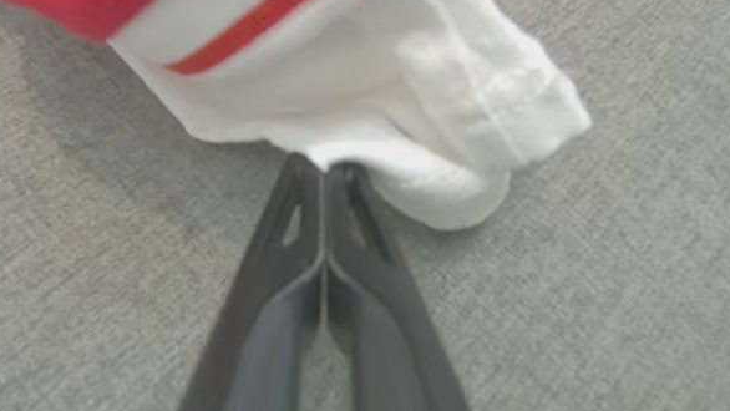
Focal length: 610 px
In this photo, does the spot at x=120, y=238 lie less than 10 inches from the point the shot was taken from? Yes.
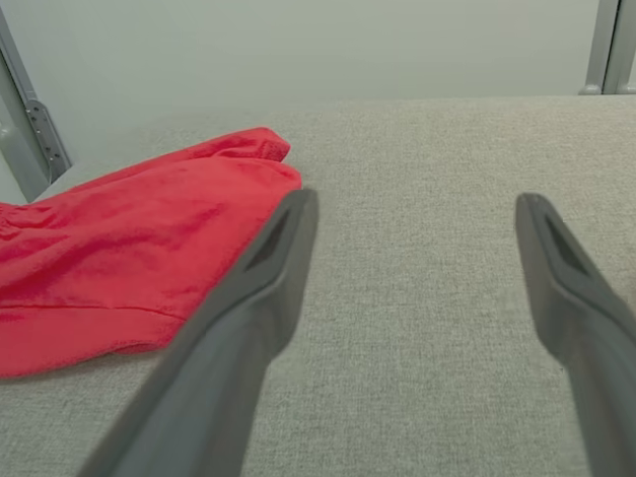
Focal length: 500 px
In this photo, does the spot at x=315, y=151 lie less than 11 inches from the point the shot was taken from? No.
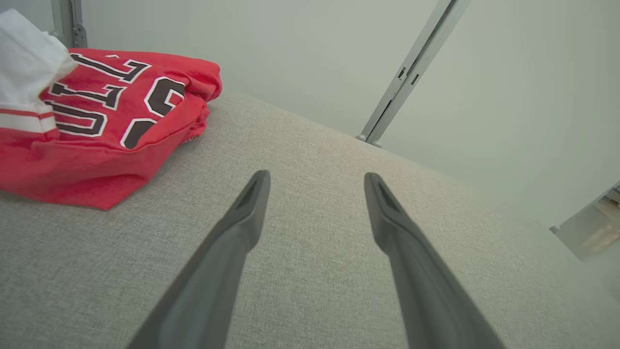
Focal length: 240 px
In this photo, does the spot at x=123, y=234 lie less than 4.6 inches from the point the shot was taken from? No.
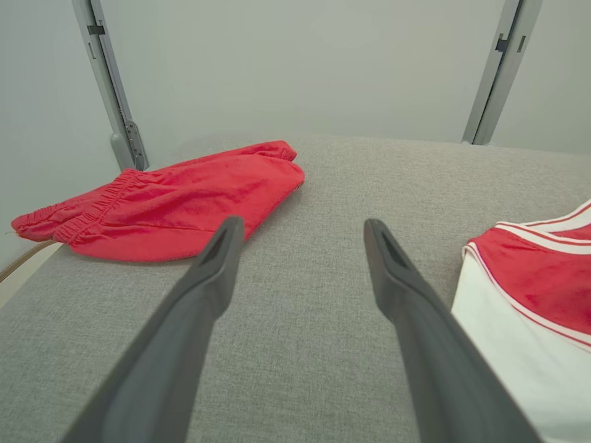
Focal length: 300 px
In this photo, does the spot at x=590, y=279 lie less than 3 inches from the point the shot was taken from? No.
